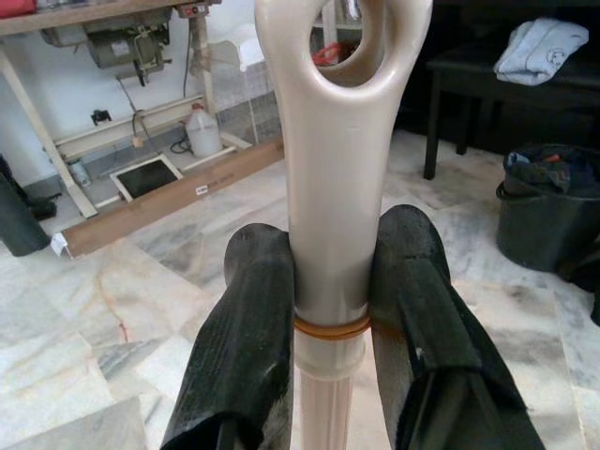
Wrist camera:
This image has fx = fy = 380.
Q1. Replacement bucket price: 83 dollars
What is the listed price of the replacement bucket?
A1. 83 dollars

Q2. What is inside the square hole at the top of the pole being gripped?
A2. The hole is rounded, not square.

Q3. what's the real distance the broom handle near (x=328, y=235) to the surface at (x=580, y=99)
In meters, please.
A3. 1.208 m

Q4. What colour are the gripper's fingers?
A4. Black

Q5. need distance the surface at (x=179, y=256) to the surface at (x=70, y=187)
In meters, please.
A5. 0.692 m

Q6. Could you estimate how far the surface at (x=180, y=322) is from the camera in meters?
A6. 1.071 m

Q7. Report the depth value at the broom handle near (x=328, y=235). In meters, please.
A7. 0.079 m

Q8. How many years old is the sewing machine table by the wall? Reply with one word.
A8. Unknown

